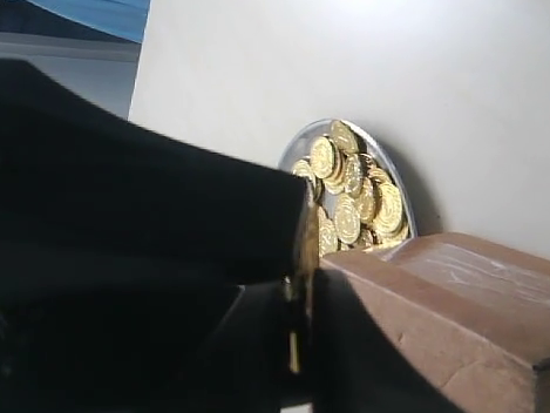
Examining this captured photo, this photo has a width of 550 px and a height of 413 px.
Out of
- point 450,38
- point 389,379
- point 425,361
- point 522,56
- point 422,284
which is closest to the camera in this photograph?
point 389,379

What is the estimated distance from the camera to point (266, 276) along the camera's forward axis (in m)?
0.107

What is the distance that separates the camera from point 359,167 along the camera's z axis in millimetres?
437

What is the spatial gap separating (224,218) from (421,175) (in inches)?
12.03

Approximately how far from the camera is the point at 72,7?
6.796 ft

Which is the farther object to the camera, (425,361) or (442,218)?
(442,218)

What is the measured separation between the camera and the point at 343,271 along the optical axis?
294 mm

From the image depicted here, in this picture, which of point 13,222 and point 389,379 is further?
point 13,222

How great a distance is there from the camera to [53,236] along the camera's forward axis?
0.100m

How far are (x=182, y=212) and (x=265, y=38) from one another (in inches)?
19.70

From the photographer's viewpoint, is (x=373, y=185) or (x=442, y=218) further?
(x=373, y=185)

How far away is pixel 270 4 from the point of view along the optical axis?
0.563 m

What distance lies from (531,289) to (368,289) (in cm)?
7.3

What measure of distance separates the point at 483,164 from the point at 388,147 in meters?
0.088

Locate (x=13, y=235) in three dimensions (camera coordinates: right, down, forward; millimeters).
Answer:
(-43, 5, 99)

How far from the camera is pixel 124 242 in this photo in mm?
102

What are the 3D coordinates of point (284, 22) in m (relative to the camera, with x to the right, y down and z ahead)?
(0.009, -0.175, 0.539)

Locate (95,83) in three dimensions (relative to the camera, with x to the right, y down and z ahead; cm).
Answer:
(-52.6, -36.1, 169.8)

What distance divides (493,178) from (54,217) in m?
0.291

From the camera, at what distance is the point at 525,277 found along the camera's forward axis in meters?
0.277

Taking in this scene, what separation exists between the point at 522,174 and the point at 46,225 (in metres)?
0.283

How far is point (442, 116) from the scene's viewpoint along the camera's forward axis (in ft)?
1.215

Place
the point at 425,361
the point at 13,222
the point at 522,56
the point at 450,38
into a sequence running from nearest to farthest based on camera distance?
the point at 13,222 → the point at 425,361 → the point at 522,56 → the point at 450,38
